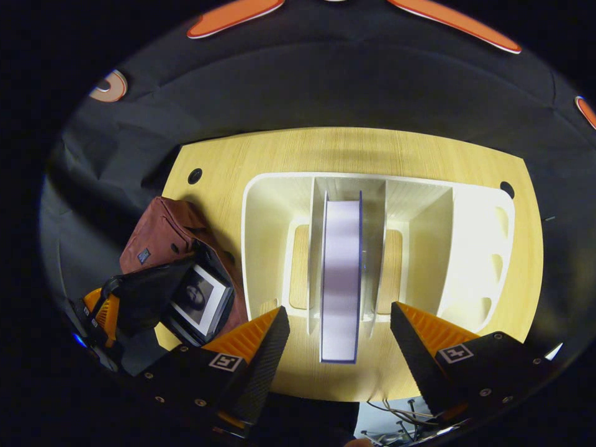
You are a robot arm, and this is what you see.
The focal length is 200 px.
The white bookshelf located at (254, 248) has a depth from the camera of 267 mm.
The camera is separated from the spot at (387, 96) by 249 mm.
The depth at the wooden table located at (366, 149) is 417 mm.
Out of the schoolbag located at (158, 233) and the spot at (458, 123), the one further from the camera is the schoolbag located at (158, 233).
Looking through the camera, the spot at (337, 246) is about 151 mm away.
Of the spot at (273, 131) and the spot at (384, 217), the lower depth value goes to the spot at (384, 217).
From the viewpoint, the spot at (279, 292) is farther than the spot at (341, 265) by approximately 213 mm.
